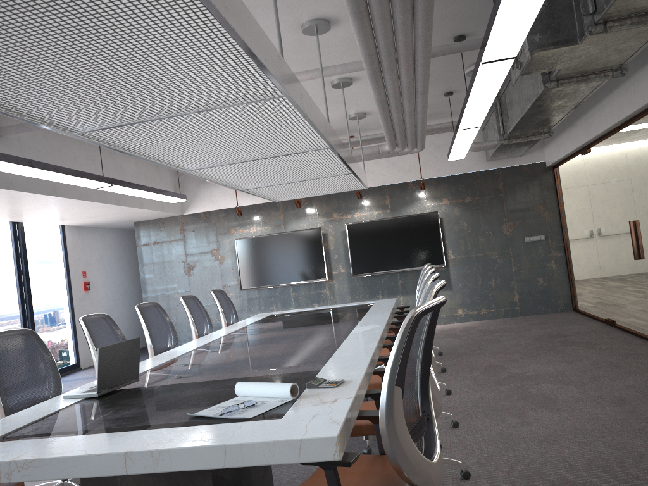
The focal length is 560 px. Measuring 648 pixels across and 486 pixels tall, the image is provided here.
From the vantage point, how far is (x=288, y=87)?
123 inches

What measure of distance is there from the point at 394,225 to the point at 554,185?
2731 mm

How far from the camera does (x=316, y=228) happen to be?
9.93 m

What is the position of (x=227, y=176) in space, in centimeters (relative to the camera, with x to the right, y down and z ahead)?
(-97, -66, 562)

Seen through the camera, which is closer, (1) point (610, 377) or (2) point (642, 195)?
(1) point (610, 377)

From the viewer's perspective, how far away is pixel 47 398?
12.4ft

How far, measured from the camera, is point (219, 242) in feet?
34.0

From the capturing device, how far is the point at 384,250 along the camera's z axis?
9732 mm

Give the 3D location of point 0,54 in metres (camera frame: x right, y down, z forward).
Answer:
(-1.25, -0.73, 2.18)

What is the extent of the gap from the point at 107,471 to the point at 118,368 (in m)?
1.33

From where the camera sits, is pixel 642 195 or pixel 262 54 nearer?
pixel 262 54

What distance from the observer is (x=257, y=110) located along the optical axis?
3.40 meters

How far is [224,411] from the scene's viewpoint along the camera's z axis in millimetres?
2416

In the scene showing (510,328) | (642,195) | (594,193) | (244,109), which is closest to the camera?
(244,109)

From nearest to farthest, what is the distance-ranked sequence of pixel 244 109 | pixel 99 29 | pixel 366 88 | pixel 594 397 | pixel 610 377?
pixel 99 29 → pixel 244 109 → pixel 594 397 → pixel 610 377 → pixel 366 88

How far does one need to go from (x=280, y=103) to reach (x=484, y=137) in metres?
6.93

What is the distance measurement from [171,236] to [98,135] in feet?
23.6

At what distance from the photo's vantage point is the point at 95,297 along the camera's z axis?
34.7 feet

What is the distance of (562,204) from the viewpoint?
919cm

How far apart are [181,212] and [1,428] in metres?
7.92

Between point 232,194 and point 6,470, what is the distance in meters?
8.37

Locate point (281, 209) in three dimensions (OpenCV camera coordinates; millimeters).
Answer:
(-763, -602, 10173)

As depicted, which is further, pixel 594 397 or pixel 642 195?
pixel 642 195
